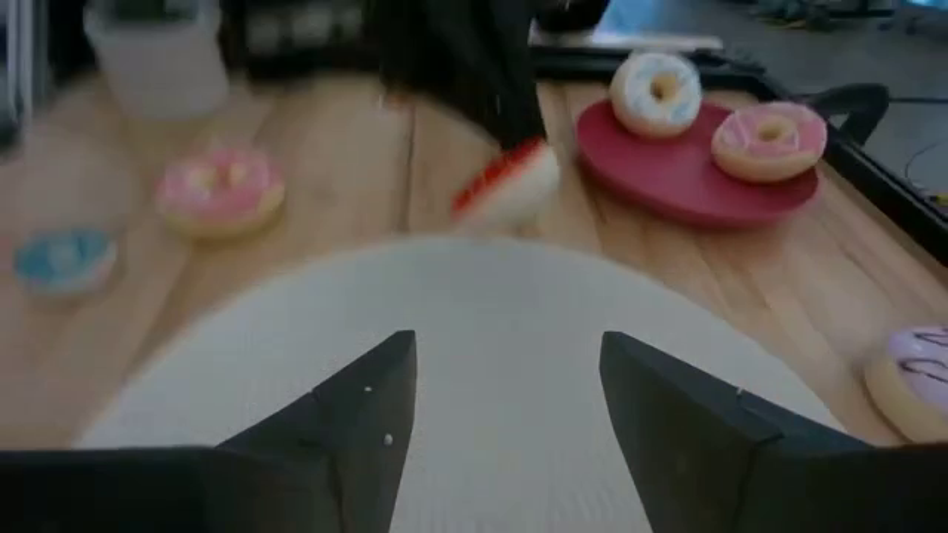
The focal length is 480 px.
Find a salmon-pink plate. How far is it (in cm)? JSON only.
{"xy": [662, 175], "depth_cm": 40.3}
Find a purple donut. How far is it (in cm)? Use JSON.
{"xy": [920, 342], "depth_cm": 25.0}
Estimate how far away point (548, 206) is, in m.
0.364
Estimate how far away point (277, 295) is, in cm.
28.1
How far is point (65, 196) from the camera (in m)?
0.339
